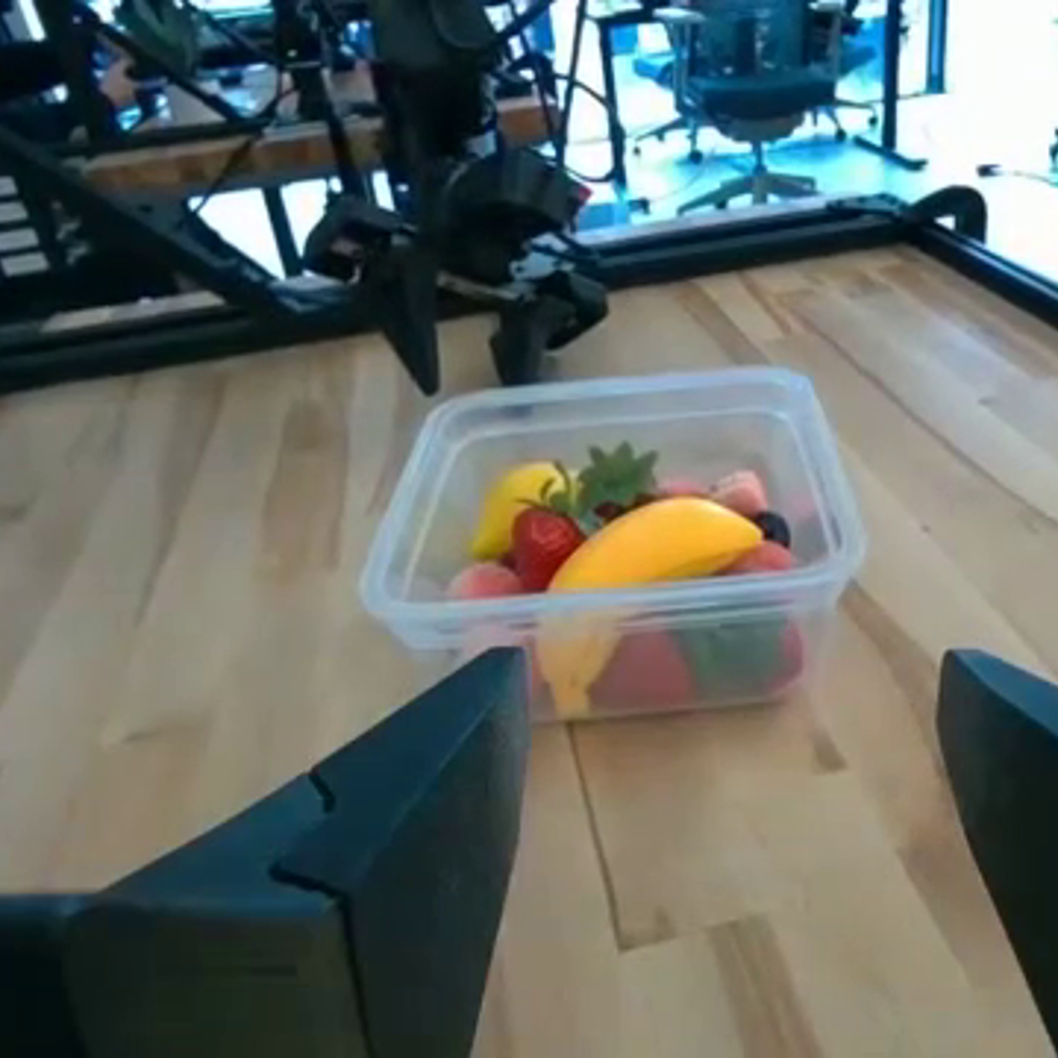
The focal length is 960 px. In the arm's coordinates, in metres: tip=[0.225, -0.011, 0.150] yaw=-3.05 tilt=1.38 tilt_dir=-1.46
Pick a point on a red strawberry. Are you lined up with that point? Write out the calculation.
Red strawberry: pixel (645, 680)
Where the gripper would land if lowered vertically: below the picture
Offset right in the picture ≈ -0.034 m
Offset up in the picture ≈ 0.169 m
Picture right, in the arm's axes = (cos(yaw), sin(yaw)) = (cos(-3.05), sin(-3.05)) = (-0.996, -0.091)
Picture up, in the arm's axes = (-sin(yaw), cos(yaw)) = (0.091, -0.996)
Move = offset right × picture right + offset up × picture up = -0.034 × (-0.996, -0.091) + 0.169 × (0.091, -0.996) = (0.049, -0.165) m
Goal = tip + move = (0.225, -0.011) + (0.049, -0.165) = (0.274, -0.176) m
Distance to move = √(0.049² + (-0.165)²) = 0.172 m
Lined up (within 0.02 m)? 0.172 ≥ 0.02, so no
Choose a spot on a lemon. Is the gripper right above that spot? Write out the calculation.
Lemon: pixel (533, 480)
Where the gripper would land if lowered vertically: below the picture
Offset right in the picture ≈ -0.083 m
Offset up in the picture ≈ 0.282 m
Picture right, in the arm's axes = (cos(yaw), sin(yaw)) = (cos(-3.05), sin(-3.05)) = (-0.996, -0.091)
Picture up, in the arm's axes = (-sin(yaw), cos(yaw)) = (0.091, -0.996)
Move = offset right × picture right + offset up × picture up = -0.083 × (-0.996, -0.091) + 0.282 × (0.091, -0.996) = (0.108, -0.273) m
Goal = tip + move = (0.225, -0.011) + (0.108, -0.273) = (0.333, -0.284) m
Distance to move = √(0.108² + (-0.273)²) = 0.294 m
Lined up (within 0.02 m)? 0.294 ≥ 0.02, so no
